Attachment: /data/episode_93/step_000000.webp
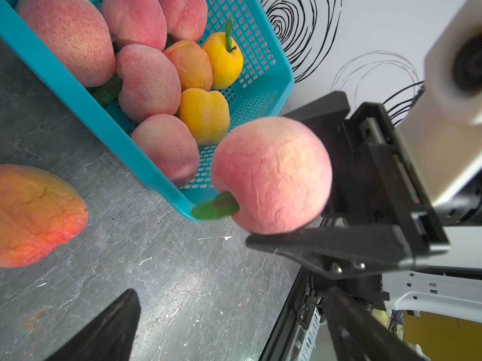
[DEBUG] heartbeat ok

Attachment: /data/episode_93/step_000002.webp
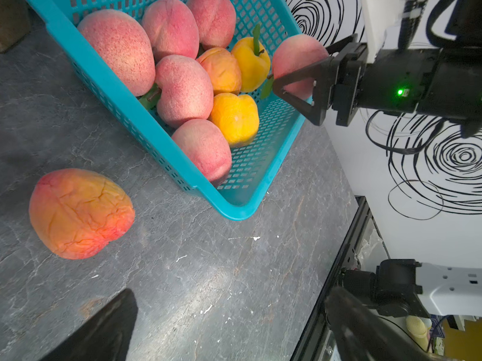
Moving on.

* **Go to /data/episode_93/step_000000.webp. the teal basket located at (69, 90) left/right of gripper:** left
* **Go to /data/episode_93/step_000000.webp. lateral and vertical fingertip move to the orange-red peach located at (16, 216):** left 143 mm, up 9 mm
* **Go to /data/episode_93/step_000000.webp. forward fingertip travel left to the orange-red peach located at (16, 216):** 48 mm
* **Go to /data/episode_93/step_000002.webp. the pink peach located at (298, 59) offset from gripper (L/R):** right 81 mm
